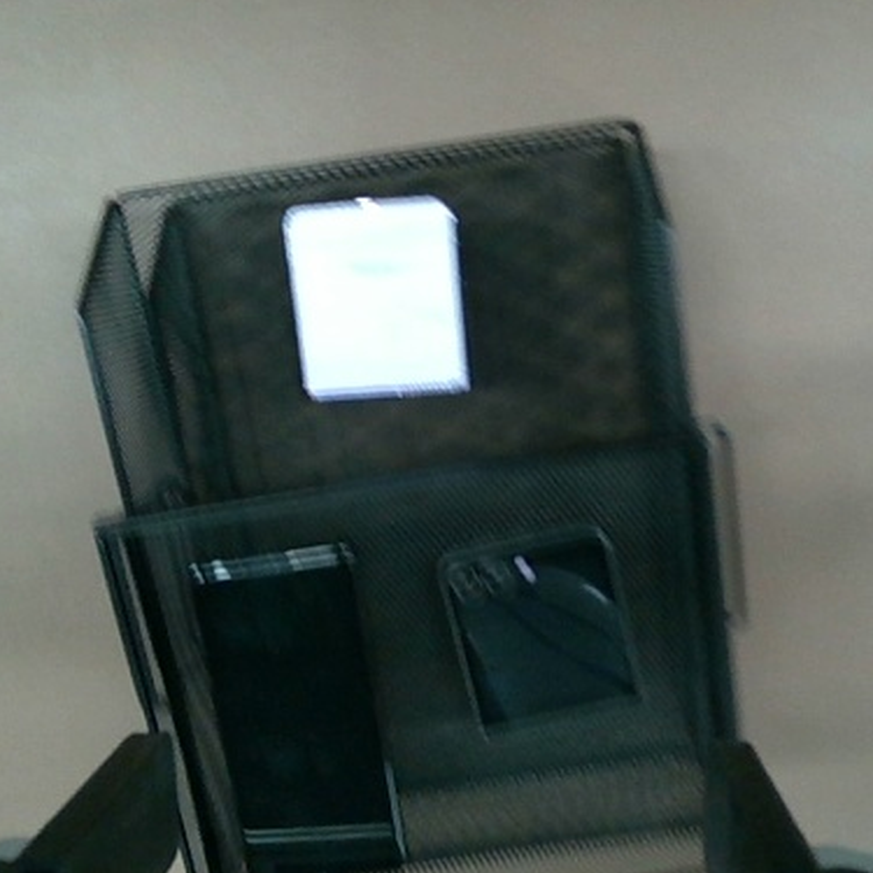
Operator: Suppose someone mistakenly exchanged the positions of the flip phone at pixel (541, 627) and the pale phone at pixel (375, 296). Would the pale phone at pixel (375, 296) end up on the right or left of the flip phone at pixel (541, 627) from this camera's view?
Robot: Right
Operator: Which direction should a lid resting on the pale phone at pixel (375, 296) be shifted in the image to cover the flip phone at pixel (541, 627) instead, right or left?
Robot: Right
